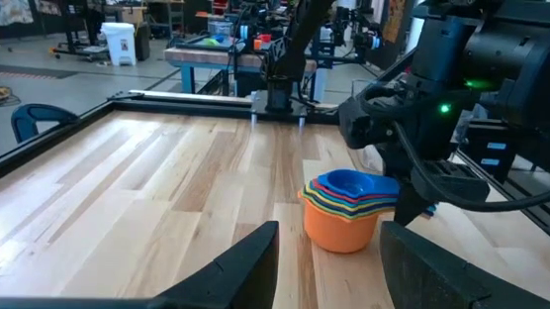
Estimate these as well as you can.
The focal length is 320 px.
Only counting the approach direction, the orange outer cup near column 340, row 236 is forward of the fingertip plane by 20.3 centimetres.
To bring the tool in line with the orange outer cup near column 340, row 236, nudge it right.
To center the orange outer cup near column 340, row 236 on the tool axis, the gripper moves 2.7 centimetres right and 11.5 centimetres down.
